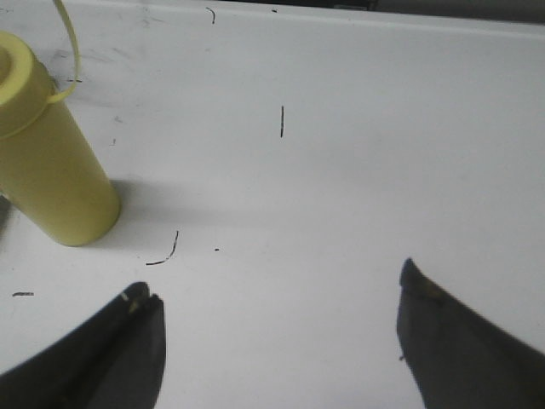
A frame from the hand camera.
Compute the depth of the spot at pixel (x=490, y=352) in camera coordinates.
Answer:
7.5 cm.
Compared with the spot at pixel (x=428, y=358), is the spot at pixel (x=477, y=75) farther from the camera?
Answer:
Yep.
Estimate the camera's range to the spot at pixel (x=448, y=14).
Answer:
50.6 cm.
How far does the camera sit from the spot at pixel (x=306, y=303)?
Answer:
33.2 cm.
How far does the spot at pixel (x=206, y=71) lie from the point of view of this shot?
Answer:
44.0 cm.
